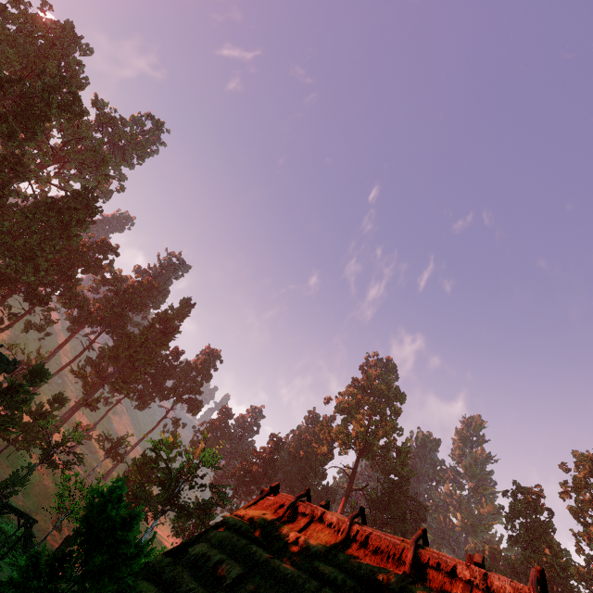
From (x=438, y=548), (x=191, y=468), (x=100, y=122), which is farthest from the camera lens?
(x=438, y=548)

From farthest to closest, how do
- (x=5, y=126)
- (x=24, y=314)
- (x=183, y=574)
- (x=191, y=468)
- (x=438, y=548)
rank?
1. (x=438, y=548)
2. (x=24, y=314)
3. (x=5, y=126)
4. (x=191, y=468)
5. (x=183, y=574)

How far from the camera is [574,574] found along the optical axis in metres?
41.1

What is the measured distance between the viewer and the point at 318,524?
838cm

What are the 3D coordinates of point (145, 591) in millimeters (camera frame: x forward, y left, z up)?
(5879, 2985, -5851)

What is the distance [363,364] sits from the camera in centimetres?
7444

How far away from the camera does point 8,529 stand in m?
20.4

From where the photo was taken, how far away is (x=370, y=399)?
61.0 m

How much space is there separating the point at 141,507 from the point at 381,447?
62.6m

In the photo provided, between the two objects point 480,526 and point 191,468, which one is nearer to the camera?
point 191,468

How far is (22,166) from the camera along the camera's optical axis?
3828 centimetres

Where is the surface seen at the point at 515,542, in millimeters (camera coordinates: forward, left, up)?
(48250, -35660, -40032)

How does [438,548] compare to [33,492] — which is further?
[438,548]

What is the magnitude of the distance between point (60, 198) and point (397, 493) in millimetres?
74192

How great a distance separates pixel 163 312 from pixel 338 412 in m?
41.6

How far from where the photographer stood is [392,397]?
206 ft

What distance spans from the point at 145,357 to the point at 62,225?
82.4 feet

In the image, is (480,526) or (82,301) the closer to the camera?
(82,301)

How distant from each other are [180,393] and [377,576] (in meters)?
59.9

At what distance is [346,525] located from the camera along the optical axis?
7961 mm

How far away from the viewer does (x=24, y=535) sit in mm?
17906

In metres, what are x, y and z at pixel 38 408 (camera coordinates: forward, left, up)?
(34.38, 29.92, -12.94)

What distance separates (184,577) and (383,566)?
439 cm
